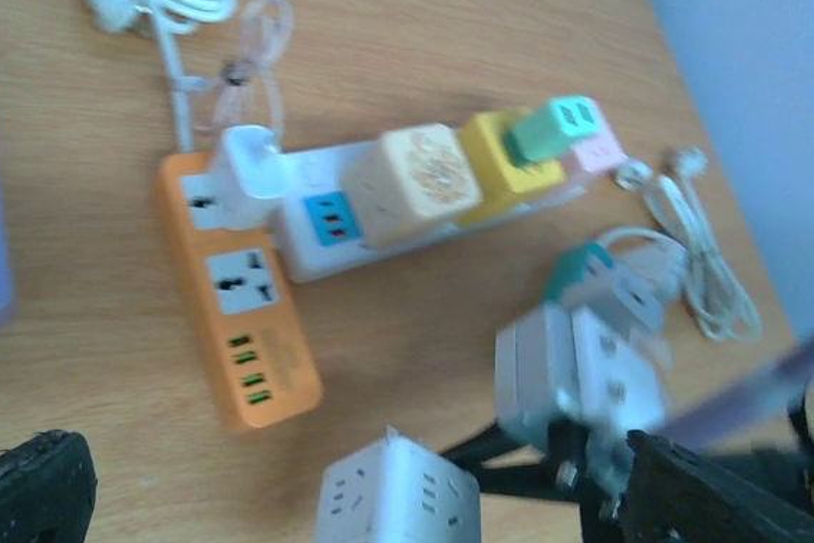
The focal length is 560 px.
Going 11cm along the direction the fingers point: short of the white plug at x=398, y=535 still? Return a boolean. false
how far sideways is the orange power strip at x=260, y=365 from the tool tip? left by 5.1cm
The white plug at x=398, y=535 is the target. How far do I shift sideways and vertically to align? right by 1.7cm / down by 11.4cm
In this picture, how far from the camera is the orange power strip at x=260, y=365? roughly 29.6cm
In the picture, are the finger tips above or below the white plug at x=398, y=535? above
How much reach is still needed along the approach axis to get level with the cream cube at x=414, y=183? roughly 23.3cm
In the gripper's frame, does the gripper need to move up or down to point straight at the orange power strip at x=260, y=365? down
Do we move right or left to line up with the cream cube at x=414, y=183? right
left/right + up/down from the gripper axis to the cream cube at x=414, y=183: right by 3.1cm / down by 2.5cm
